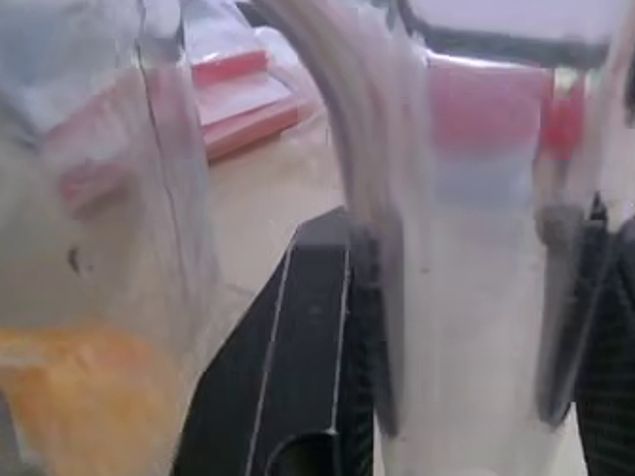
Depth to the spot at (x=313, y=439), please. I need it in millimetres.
That's 61 mm.
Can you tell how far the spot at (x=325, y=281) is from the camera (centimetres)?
6.9 cm from the camera.
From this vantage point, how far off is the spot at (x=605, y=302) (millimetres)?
Approximately 69 mm.
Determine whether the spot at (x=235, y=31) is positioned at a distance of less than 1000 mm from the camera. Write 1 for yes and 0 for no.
1
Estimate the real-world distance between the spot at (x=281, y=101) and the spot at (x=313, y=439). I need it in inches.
Approximately 18.7 in.
